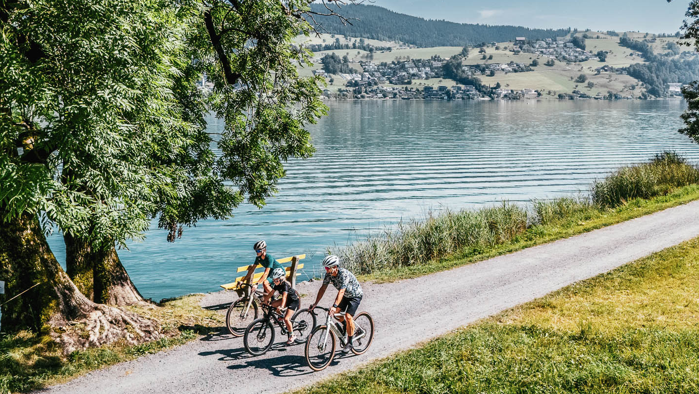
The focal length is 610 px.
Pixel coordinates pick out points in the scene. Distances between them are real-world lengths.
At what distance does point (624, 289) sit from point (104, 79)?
13791 mm

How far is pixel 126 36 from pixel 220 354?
25.4 ft

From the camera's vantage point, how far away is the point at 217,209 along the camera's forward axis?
60.6 ft

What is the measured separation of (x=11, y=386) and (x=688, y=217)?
77.7ft

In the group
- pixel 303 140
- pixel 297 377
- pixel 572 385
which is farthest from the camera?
pixel 303 140

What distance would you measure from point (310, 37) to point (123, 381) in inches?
460

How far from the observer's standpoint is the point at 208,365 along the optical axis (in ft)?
44.0

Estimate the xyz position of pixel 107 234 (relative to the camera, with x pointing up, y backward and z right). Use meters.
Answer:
(-0.62, -10.47, -4.12)

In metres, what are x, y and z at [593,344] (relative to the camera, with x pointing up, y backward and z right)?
(-2.85, -12.13, 4.76)

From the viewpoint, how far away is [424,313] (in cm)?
1612

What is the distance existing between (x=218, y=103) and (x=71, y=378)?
335 inches

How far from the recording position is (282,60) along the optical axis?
18.5 metres

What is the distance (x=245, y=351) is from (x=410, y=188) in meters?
34.2

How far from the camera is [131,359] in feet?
45.6

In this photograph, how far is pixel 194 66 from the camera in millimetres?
17377

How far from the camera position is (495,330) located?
544 inches

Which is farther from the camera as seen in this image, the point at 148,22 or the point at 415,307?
the point at 415,307

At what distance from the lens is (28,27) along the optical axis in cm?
924

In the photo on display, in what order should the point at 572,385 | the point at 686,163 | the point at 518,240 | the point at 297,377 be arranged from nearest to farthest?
the point at 572,385 < the point at 297,377 < the point at 518,240 < the point at 686,163

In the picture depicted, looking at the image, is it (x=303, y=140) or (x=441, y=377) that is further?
(x=303, y=140)

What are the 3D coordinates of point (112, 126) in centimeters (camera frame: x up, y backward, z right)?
(114, -984, -383)

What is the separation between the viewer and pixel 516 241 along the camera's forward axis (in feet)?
79.6

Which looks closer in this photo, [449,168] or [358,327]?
[358,327]
